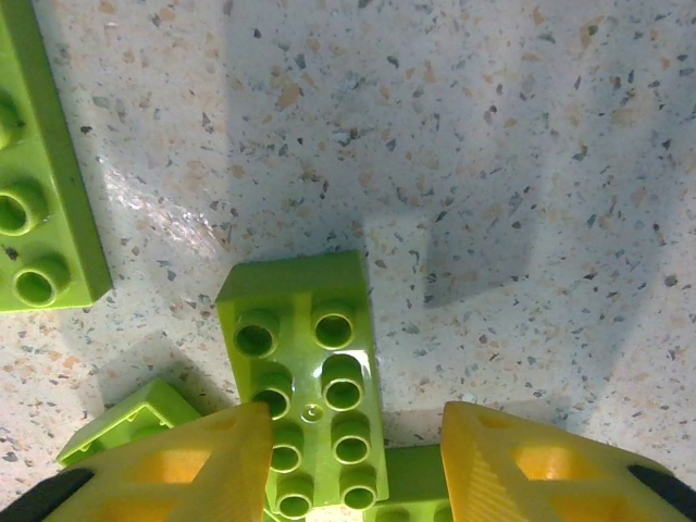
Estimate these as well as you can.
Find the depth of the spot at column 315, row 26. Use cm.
Estimated at 8.6 centimeters.
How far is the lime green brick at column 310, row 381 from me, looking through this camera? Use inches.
3.8 inches from the camera.
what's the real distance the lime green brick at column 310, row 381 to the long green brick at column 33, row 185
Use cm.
It comes to 7.1 centimeters.
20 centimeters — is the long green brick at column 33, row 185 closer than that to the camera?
yes
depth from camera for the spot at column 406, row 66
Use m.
That's 0.089 meters.
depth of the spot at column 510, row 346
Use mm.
Somewhere near 117 millimeters.
